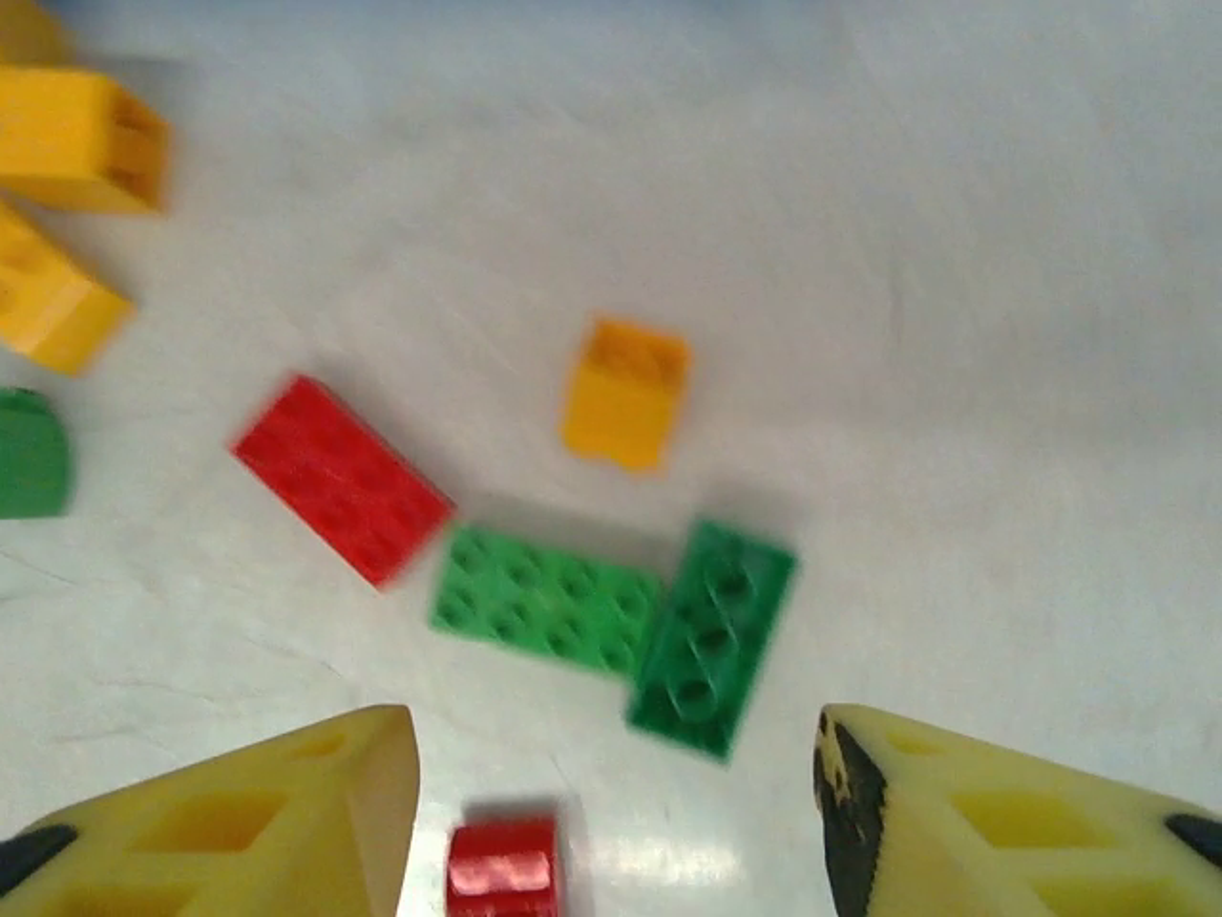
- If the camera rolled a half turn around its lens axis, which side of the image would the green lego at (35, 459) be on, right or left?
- Right.
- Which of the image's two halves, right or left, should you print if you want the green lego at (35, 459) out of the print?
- Right.
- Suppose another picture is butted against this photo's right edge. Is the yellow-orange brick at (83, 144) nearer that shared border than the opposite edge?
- No.
